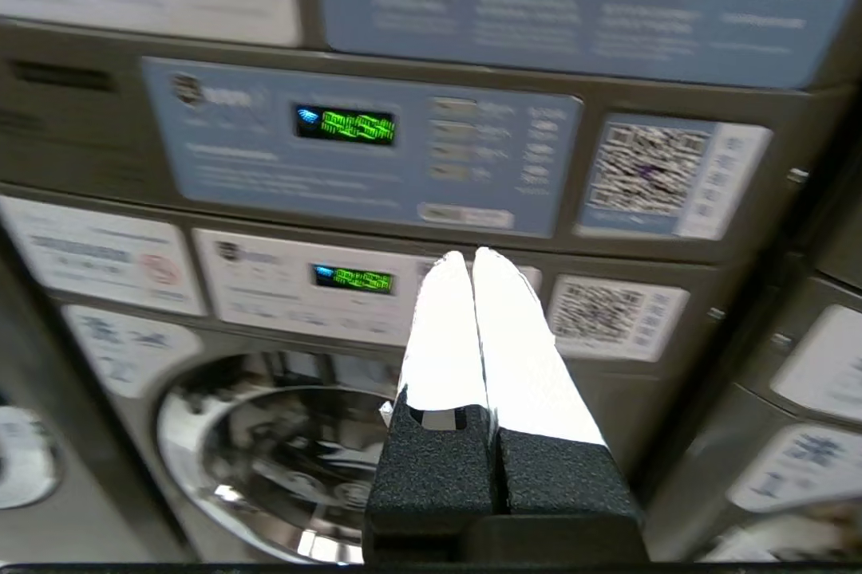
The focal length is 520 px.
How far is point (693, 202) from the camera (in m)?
0.36
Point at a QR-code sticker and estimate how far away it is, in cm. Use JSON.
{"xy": [646, 156], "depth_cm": 34.2}
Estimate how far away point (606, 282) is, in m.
0.42
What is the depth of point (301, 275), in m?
0.44
